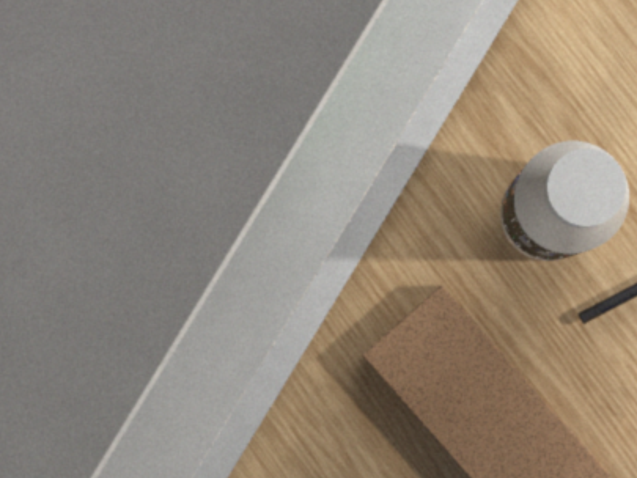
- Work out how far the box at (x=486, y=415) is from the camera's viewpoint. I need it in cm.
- 63.6 centimeters.
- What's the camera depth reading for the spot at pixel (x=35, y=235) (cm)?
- 23.7 centimeters.
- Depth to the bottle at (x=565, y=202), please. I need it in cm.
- 52.1 centimeters.
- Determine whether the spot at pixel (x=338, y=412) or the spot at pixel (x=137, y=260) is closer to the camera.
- The spot at pixel (x=137, y=260).
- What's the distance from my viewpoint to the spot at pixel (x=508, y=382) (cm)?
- 63.6 centimeters.
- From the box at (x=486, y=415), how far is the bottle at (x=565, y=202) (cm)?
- 15.1 centimeters.
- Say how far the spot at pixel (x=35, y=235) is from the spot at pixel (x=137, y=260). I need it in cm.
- 1.9 centimeters.
